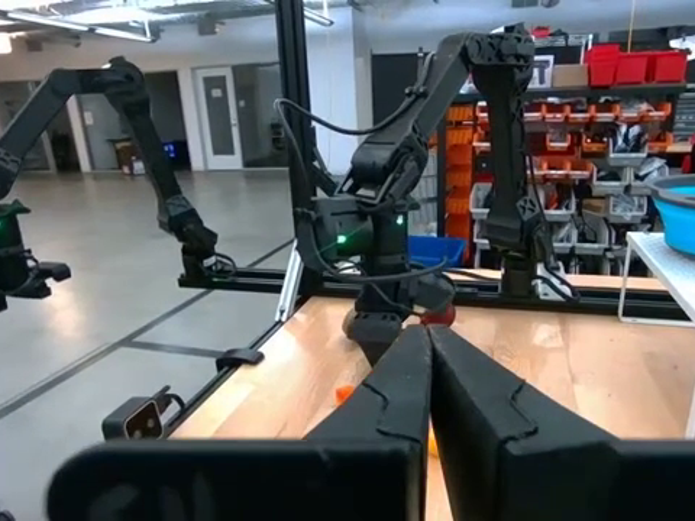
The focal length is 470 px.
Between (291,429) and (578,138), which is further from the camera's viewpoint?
(578,138)

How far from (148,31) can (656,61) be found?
5.011 meters

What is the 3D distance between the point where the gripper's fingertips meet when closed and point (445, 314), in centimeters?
58.5

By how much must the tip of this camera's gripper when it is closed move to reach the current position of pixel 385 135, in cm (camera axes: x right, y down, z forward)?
(2.6, -16.0, 41.6)

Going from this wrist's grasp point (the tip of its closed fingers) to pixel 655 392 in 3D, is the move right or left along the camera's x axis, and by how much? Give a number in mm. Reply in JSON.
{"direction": "right", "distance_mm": 330}

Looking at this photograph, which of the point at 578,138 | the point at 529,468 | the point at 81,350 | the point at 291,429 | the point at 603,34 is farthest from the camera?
the point at 603,34

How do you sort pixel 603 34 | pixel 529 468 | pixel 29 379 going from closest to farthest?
pixel 529 468, pixel 29 379, pixel 603 34

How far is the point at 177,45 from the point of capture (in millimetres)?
5248

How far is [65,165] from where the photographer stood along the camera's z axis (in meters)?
5.736

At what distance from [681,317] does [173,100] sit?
578.3 cm

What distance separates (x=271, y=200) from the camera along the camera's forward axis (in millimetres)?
4924

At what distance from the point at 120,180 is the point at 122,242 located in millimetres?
1733

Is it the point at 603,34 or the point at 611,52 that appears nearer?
the point at 611,52

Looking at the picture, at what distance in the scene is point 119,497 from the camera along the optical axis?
1.46 inches

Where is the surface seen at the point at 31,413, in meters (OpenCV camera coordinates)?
(-1.304, 0.632, 2.006)

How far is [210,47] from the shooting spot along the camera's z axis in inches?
205.14

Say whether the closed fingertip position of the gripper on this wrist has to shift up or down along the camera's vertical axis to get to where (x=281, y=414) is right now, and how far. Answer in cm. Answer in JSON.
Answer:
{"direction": "down", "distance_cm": 15.1}

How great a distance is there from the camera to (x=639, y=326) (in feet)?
2.151

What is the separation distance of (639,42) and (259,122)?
12.672 ft

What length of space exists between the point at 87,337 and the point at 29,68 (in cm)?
394.1

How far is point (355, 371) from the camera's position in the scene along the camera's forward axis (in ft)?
1.959

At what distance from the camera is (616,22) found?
3968 mm

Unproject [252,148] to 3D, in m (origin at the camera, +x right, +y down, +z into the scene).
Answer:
(-1.094, -1.307, 5.544)

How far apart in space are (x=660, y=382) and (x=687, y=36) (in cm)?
434.4

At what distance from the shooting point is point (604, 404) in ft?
1.620

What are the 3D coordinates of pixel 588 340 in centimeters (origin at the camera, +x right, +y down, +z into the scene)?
(33.5, 11.1, 62.6)

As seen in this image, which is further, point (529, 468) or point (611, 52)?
point (611, 52)
